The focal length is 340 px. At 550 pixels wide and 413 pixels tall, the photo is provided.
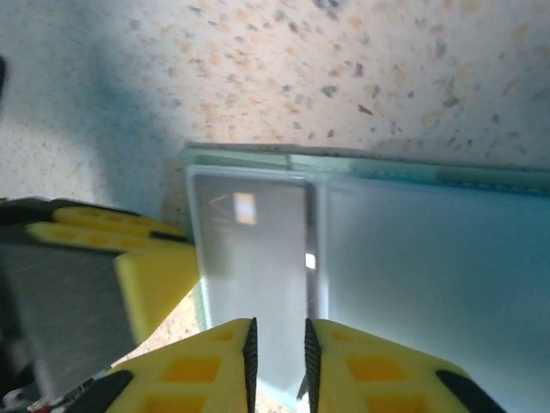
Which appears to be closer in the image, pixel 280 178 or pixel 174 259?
pixel 280 178

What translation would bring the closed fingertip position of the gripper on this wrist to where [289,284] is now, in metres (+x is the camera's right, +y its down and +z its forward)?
(0.003, -0.008, 0.028)

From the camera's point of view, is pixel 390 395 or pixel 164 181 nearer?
pixel 390 395

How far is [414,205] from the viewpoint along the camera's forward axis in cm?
8.8

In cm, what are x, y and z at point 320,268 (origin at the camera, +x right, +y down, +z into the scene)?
(1.5, 1.9, 11.1)

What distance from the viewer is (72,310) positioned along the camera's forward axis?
0.111m

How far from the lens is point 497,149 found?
73mm

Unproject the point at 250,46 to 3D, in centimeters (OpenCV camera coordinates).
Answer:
(-0.8, -5.1, 10.6)

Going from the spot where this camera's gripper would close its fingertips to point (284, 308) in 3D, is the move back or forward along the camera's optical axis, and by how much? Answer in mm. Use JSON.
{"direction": "forward", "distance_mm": 33}

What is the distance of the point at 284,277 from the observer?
121 millimetres

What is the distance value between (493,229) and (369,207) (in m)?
0.031

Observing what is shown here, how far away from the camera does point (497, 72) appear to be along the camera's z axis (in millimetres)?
69

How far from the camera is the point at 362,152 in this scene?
0.304 ft

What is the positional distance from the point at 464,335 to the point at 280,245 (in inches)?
2.38

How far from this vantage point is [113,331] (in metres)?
0.117

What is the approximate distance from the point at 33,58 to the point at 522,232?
0.272 metres

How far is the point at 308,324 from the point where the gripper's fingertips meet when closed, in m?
0.009

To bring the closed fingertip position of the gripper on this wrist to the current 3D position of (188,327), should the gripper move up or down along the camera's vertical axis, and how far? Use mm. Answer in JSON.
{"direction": "down", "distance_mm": 30}

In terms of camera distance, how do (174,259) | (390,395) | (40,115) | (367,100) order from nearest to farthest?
(390,395) < (367,100) < (174,259) < (40,115)

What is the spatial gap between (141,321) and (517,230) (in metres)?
0.118

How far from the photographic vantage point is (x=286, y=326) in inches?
5.05

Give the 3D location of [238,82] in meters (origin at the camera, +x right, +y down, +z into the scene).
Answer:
(-0.013, -0.043, 0.113)

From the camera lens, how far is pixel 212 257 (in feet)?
0.466

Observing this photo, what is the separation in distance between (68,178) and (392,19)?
0.766 ft

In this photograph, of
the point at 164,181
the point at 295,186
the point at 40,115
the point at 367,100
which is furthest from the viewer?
the point at 40,115

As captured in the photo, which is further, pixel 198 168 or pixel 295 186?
pixel 198 168

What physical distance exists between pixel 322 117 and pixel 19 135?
0.288 meters
